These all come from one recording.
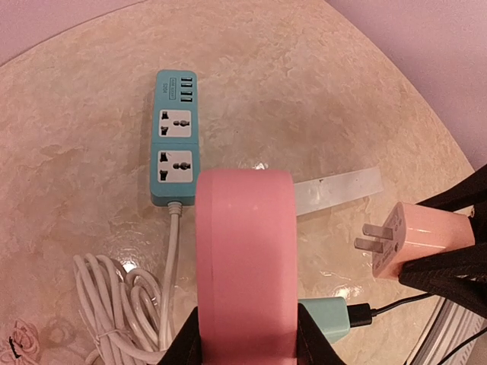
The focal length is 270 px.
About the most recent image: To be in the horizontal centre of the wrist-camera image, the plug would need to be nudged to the left.
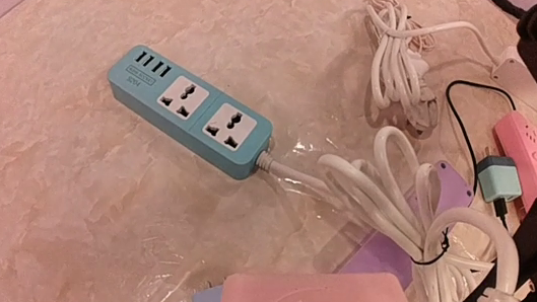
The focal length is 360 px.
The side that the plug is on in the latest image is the right.
